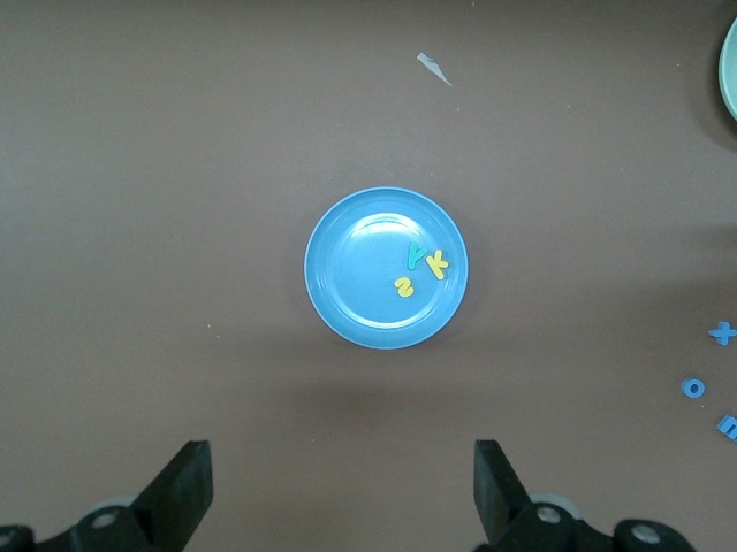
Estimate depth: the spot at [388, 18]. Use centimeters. 54.1 centimetres
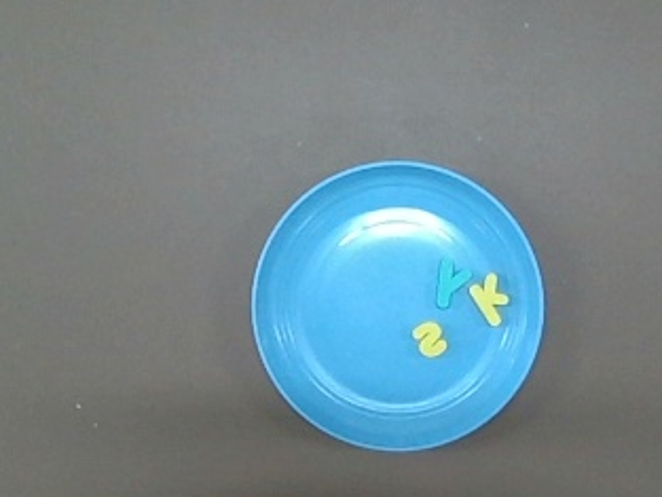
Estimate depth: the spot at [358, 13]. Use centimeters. 57.9 centimetres
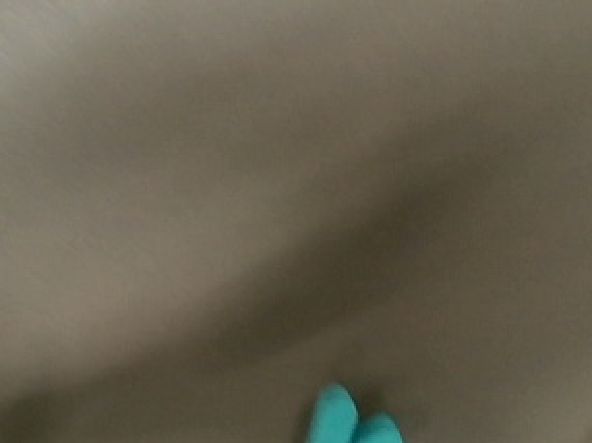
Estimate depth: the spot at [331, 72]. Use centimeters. 17.4 centimetres
